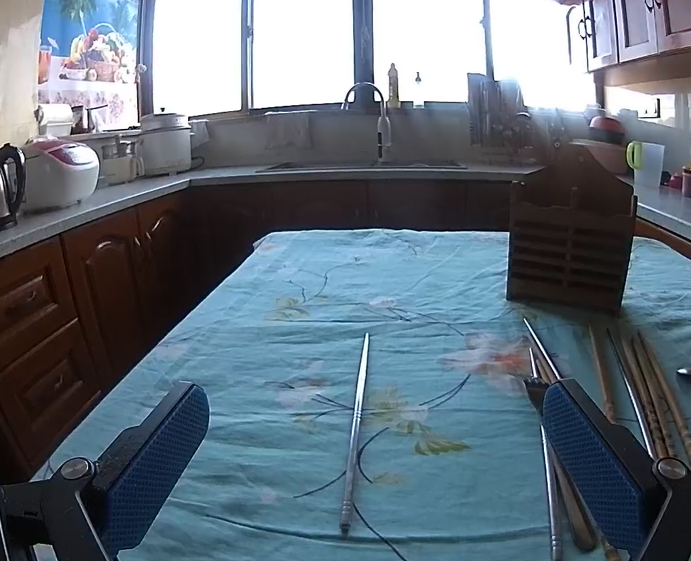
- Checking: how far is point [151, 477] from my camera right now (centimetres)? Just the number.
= 7.7
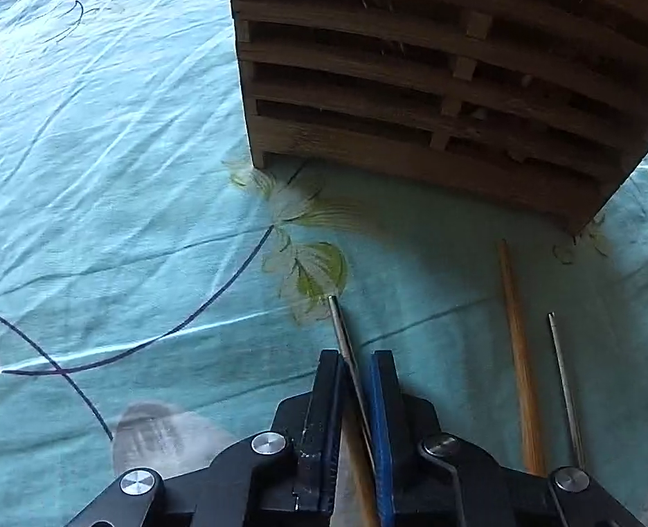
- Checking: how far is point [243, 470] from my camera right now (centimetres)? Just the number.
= 7.4
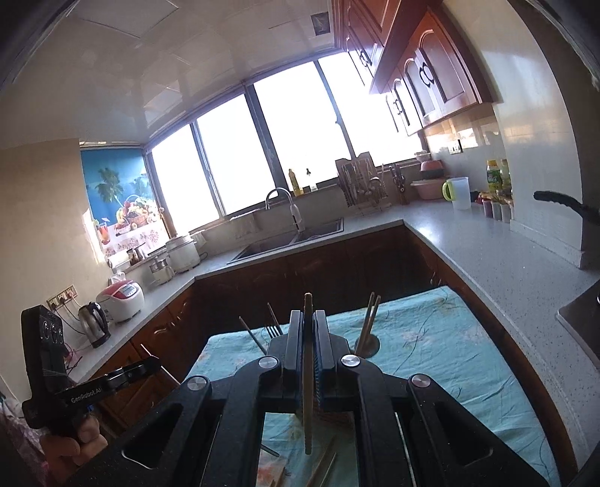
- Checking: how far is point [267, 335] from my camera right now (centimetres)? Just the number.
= 65.7
